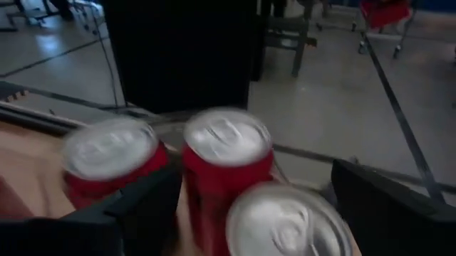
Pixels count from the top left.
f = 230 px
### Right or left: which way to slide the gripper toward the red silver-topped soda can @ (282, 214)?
right

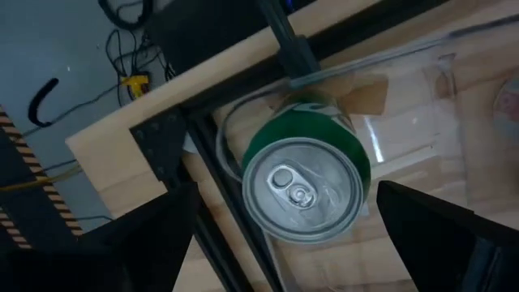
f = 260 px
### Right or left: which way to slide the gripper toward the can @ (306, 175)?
right

